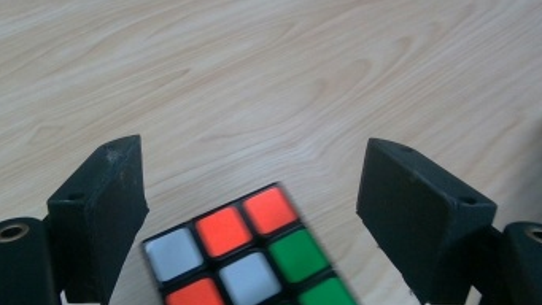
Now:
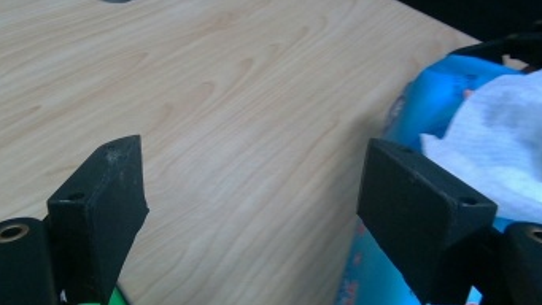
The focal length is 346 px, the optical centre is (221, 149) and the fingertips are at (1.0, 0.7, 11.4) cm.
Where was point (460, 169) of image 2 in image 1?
out of view
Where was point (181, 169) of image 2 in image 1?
[342, 151]
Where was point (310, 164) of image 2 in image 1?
[491, 164]
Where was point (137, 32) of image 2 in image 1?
[281, 0]
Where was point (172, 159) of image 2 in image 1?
[331, 140]
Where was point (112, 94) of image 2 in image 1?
[261, 63]
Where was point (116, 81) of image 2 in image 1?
[265, 50]
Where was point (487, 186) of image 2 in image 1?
out of view
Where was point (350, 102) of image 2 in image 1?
[535, 96]
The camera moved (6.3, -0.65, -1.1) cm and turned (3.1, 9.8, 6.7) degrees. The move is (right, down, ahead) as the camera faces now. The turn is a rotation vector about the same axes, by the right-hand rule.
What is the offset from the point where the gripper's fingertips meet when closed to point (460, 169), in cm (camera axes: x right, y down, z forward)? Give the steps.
In image 1: out of view, so can't triangulate
Depth ≈ 15.3 cm
Right of the camera = (x - centre x) * depth / focal length = (460 - 221) * 15.3 / 346 = 10.6 cm
Down from the camera = (y - centre y) * depth / focal length = (169 - 149) * 15.3 / 346 = 0.9 cm
From the fingertips = (right, down, depth) - fingertips = (10.6, 0.9, 15.3) - (1.0, 0.7, 11.4) = (9.6, 0.2, 3.9) cm
Would the fingertips close on that exact spot? no
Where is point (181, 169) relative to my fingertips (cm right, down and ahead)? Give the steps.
In image 1: (342, 151)
Lens distortion: small
Corrected for the turn = (342, 151) rotated by (-3.1, -9.8, -6.7) degrees = (279, 159)
Shift in x = 279 - 181 = 98 px
Pixels from centre = 279 - 221 = 58 px
Depth = (focal length * move right - pixels from centre * move ahead) / shift = (346 * 6.3 - 58 * (-1.1)) / 98 = (2179.8 - (-63.8)) / 98 = 2243.6 / 98 = 22.9 cm
Right of the camera = (x - centre x) * depth / focal length = (181 - 221) * 22.9 / 346 = -2.6 cm
Down from the camera = (y - centre y) * depth / focal length = (169 - 149) * 22.9 / 346 = 1.3 cm
From the fingertips = (right, down, depth) - fingertips = (-2.6, 1.3, 22.9) - (1.0, 0.7, 11.4) = (-3.6, 0.6, 11.5) cm
Would the fingertips close on that exact spot? no
